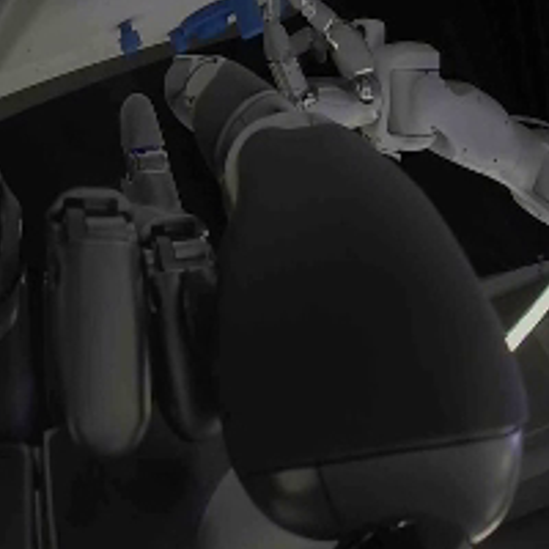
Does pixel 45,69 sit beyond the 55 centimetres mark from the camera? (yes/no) No.
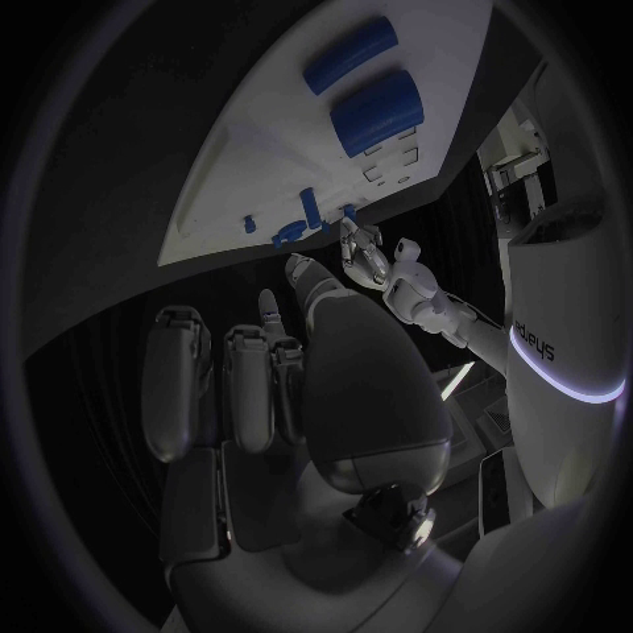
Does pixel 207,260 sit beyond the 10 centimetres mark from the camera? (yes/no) Yes.
